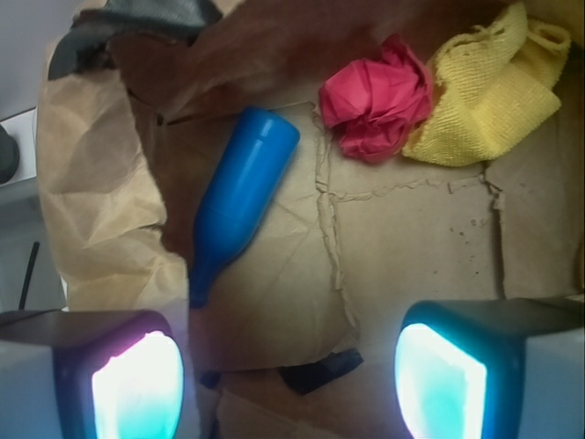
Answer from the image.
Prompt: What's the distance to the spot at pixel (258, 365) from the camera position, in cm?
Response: Relative to the camera, the spot at pixel (258, 365) sits at a depth of 17.7 centimetres.

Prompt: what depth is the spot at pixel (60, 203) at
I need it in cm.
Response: The range from the camera to the spot at pixel (60, 203) is 6.8 centimetres.

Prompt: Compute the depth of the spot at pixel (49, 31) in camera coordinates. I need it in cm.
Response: In this image, the depth of the spot at pixel (49, 31) is roughly 19.8 centimetres.

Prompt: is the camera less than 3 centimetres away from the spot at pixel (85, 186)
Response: no

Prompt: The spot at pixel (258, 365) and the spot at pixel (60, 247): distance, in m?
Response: From the spot at pixel (258, 365) to the spot at pixel (60, 247) it is 0.136 metres.

